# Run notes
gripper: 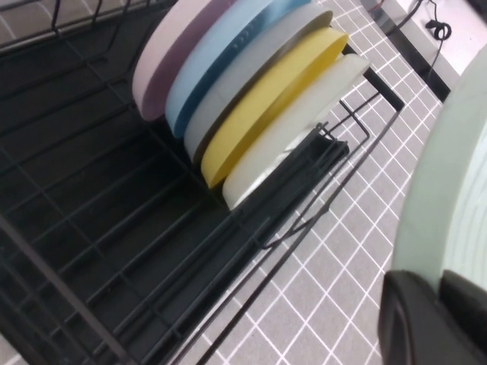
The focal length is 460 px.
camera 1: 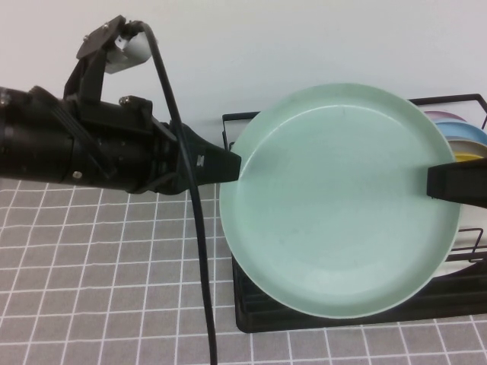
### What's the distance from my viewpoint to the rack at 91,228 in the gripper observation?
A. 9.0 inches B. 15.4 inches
B. 15.4 inches

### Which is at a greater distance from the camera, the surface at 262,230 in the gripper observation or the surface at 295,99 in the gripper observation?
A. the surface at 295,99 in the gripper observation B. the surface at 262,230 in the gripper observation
B. the surface at 262,230 in the gripper observation

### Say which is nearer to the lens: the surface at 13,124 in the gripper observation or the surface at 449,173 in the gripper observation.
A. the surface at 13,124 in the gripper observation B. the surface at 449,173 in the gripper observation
B. the surface at 449,173 in the gripper observation

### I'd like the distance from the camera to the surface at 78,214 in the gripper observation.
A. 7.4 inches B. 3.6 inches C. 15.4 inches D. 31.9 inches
C. 15.4 inches

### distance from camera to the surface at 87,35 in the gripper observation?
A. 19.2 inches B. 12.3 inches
A. 19.2 inches

